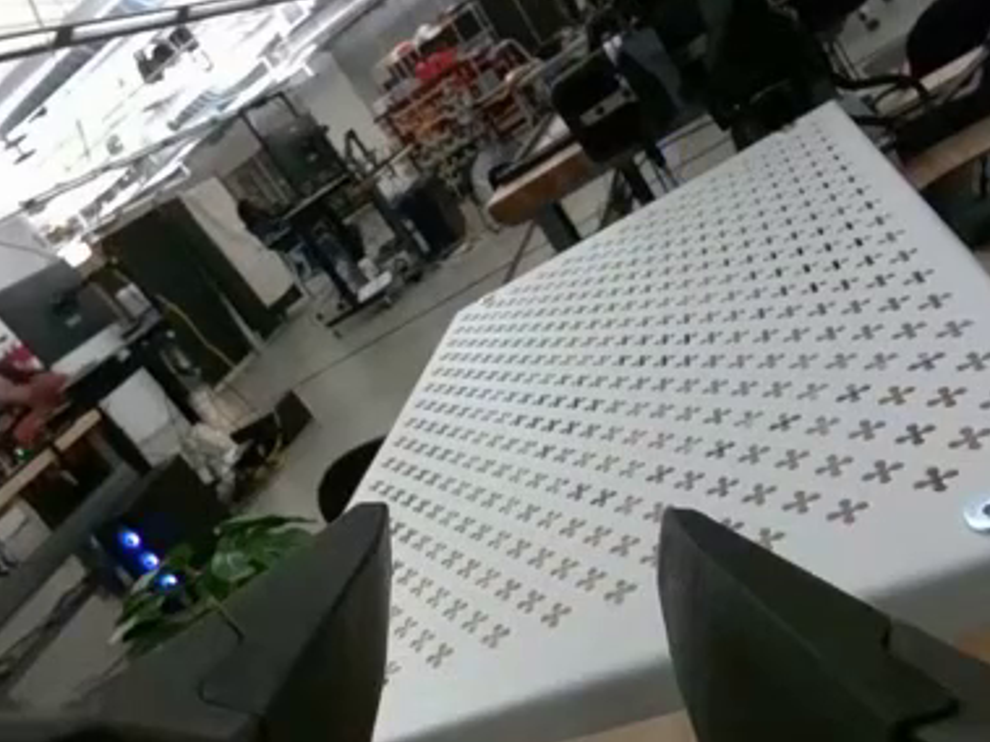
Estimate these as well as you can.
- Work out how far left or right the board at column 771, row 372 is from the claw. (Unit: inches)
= 3.1 right
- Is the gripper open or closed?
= The gripper is open.
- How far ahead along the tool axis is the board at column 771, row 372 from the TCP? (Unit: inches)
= 5.4
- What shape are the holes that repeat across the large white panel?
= Small crosses or X shapes
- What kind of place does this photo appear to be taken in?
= A cluttered workshop or lab
